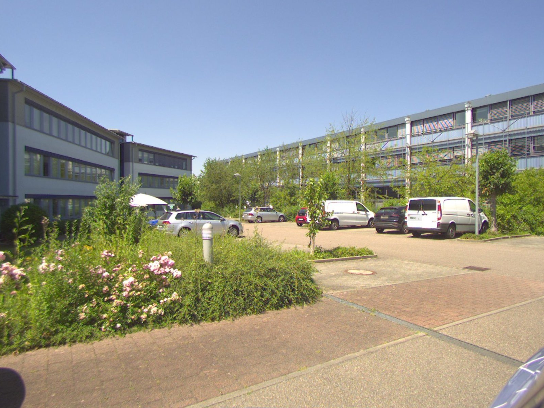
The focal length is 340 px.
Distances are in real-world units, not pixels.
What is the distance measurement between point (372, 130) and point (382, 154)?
5.69 metres

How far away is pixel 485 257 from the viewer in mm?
10182

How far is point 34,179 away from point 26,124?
374cm

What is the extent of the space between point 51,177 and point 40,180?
155cm

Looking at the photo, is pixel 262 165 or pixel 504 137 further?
pixel 262 165

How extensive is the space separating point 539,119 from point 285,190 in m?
22.0

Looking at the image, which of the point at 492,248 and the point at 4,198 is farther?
the point at 4,198

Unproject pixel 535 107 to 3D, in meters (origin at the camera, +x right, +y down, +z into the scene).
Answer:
(20.28, -7.15, 26.71)

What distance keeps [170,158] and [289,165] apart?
2047 cm

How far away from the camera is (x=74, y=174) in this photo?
3117 centimetres

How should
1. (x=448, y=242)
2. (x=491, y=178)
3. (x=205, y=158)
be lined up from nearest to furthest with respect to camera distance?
(x=448, y=242), (x=491, y=178), (x=205, y=158)

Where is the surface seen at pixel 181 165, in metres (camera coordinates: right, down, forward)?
(-15.07, -6.19, 55.41)

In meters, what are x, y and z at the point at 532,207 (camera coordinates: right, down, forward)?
(13.05, 0.15, 17.42)

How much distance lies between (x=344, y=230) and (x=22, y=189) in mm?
21466

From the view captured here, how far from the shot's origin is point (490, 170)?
15.7 metres

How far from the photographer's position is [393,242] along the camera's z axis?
561 inches

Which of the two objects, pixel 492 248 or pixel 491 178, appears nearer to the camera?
pixel 492 248

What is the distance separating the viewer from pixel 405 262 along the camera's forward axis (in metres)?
9.58

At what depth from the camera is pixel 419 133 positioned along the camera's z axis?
34772mm

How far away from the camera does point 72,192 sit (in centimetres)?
2918

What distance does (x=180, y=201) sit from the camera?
1872 cm

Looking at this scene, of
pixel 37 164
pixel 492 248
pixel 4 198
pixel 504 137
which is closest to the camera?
pixel 492 248

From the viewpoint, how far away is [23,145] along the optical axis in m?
22.3
